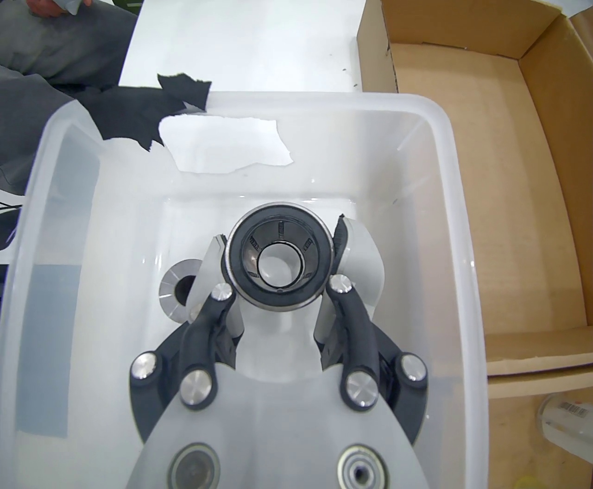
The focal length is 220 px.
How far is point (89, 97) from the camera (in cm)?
10.0
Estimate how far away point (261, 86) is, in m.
0.23
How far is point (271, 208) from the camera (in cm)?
11.0
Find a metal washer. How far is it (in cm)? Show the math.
Position in the image: (167, 297)
Edge pixels: (169, 318), (184, 260)
Apparent size = √((184 − 169)² + (318 − 260)²) = 60 px
Real size ≈ 3.4 cm
Distance from the camera = focal length × real size ÷ apparent size = 220 × 3.4 ÷ 60 = 12.5 cm
